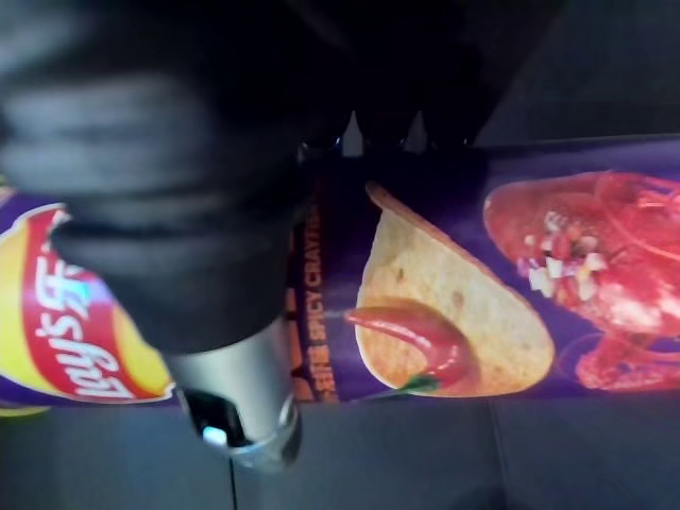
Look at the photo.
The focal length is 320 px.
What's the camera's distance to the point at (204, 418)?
70 millimeters

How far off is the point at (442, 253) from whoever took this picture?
76 millimeters

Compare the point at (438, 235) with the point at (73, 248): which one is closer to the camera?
the point at (73, 248)

